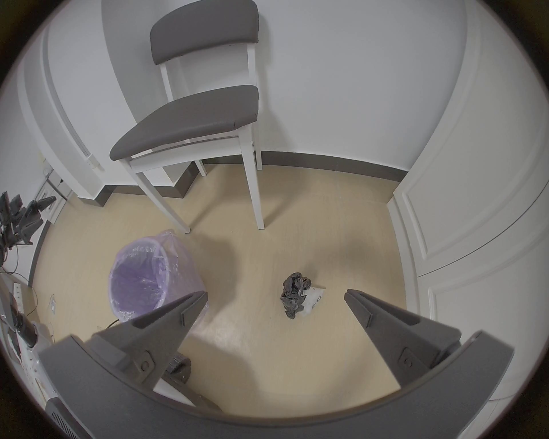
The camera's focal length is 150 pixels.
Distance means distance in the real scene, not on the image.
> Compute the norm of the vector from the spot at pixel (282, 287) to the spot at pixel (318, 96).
0.748 metres
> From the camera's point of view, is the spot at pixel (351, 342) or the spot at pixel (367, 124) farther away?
The spot at pixel (367, 124)
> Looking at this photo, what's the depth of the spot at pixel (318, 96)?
0.479 metres
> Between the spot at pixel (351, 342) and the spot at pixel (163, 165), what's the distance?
0.769 metres
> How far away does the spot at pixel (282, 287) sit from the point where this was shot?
0.482 metres
